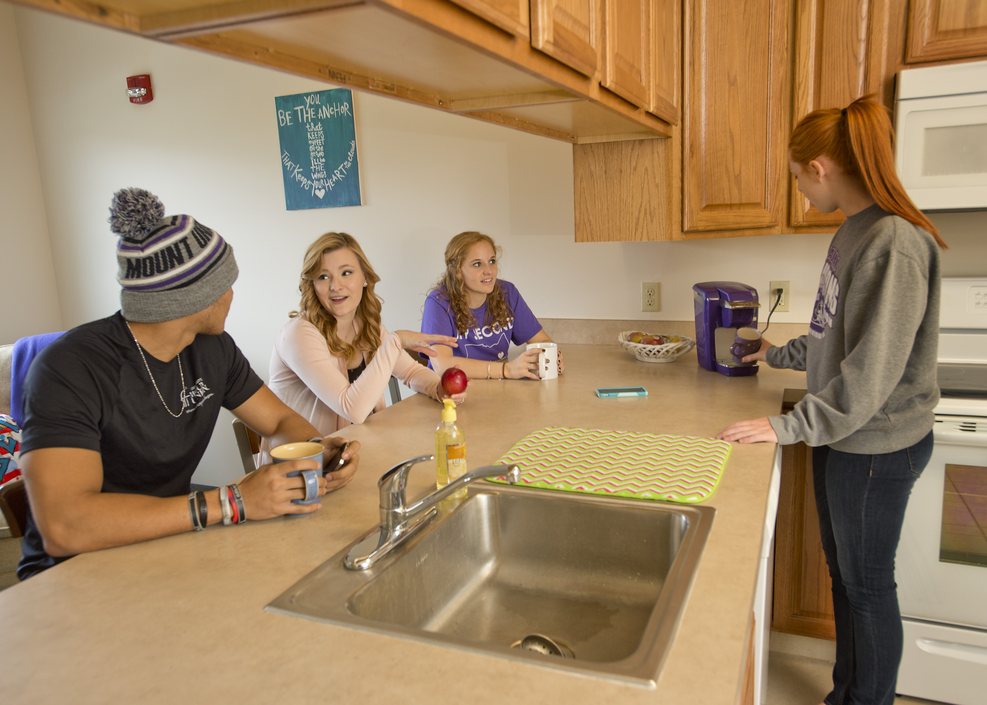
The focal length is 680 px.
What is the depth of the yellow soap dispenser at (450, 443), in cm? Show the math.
Opposite edges: (448, 398), (452, 500)
Real size: about 19.6 cm
Size in pixels = sqrt((452 - 448)^2 + (500 - 398)^2) = 102 px
Depth = focal length * real size / size in pixels = 680 * 19.6 / 102 = 130.7 cm
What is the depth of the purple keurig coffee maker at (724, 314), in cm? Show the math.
Opposite edges: (726, 281), (726, 374)
Real size: about 30.7 cm
Size in pixels = 374 - 281 = 93 px
Depth = focal length * real size / size in pixels = 680 * 30.7 / 93 = 224.5 cm
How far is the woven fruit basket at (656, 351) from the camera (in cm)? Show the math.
Opposite edges: (618, 339), (694, 346)
Real size: about 27.3 cm
Size in pixels = sqrt((694 - 618)^2 + (346 - 339)^2) = 76 px
Depth = focal length * real size / size in pixels = 680 * 27.3 / 76 = 244.3 cm
